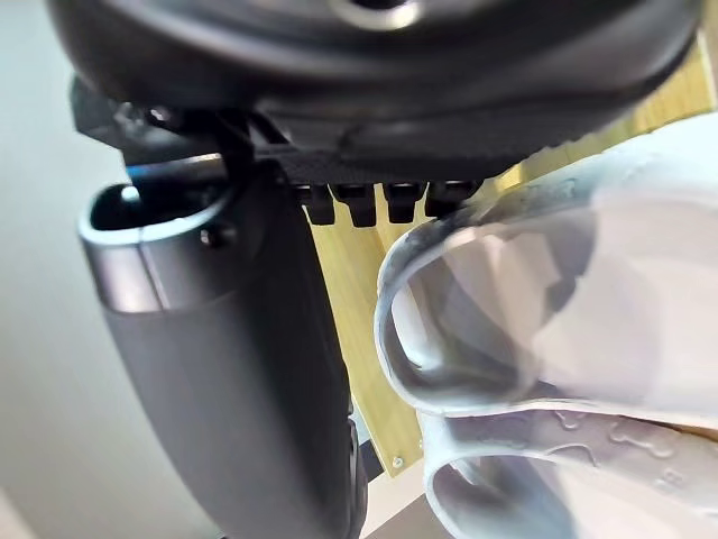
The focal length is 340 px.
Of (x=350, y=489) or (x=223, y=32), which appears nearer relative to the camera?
(x=223, y=32)

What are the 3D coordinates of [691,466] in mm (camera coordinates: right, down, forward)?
(102, 60, 102)

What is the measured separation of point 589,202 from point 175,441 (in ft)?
0.393

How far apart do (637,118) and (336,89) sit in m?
0.131

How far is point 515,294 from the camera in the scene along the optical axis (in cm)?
13.1

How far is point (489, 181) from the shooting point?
0.370 feet

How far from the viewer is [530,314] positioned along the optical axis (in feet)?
0.430

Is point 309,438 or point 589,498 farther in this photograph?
point 589,498

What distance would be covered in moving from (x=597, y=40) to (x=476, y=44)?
1.5cm

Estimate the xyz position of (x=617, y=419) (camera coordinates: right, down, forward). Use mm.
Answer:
(92, 53, 123)

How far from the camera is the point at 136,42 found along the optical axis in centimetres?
4.1

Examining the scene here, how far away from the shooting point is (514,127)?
2.12 inches

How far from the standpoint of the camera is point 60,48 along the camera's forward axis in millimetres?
229

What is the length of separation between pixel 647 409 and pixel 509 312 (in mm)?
53

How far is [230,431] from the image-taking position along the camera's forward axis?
60mm

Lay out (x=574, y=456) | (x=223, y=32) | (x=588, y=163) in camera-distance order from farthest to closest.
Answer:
(x=574, y=456), (x=588, y=163), (x=223, y=32)

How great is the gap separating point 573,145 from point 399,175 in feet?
0.332

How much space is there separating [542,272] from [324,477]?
9.9cm

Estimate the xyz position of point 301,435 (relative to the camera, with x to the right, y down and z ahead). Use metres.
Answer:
(-0.013, 0.031, 0.066)

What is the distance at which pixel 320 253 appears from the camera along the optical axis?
229mm

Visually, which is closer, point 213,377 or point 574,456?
point 213,377

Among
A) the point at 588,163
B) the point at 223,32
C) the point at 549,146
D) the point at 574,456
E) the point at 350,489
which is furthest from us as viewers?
the point at 574,456

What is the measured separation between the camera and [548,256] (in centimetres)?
11.8
